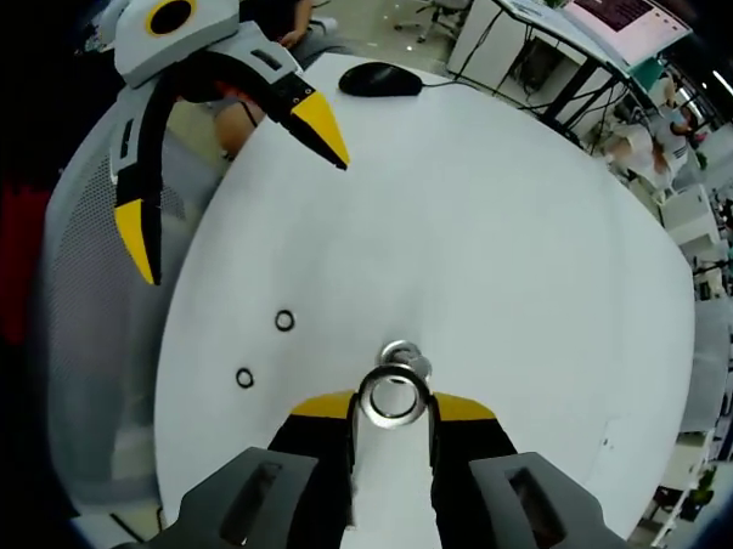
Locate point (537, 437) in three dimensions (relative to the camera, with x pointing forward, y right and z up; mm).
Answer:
(197, 188, -182)

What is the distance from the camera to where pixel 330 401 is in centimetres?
9.2

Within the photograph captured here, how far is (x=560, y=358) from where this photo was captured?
21.9cm

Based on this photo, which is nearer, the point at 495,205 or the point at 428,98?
the point at 495,205

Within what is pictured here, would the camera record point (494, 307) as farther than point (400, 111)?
No

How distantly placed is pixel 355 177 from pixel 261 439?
0.883ft

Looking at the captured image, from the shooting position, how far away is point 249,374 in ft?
0.656

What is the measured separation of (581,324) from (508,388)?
13.4 centimetres

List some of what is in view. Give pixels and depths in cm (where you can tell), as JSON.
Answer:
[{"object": "washer", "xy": [365, 397], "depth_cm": 12.3}, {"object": "bolt", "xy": [399, 351]}]

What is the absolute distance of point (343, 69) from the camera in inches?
11.80

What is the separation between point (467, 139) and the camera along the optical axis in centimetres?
27.6

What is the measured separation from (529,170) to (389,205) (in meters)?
0.208

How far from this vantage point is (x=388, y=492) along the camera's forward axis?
0.589 feet

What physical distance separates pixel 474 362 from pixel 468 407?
14.5cm

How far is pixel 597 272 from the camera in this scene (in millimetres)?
249

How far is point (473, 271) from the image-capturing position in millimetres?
235

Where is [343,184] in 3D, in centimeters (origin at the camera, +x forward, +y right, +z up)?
(24.8, -2.4, 9.1)

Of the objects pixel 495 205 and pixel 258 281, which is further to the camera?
pixel 495 205
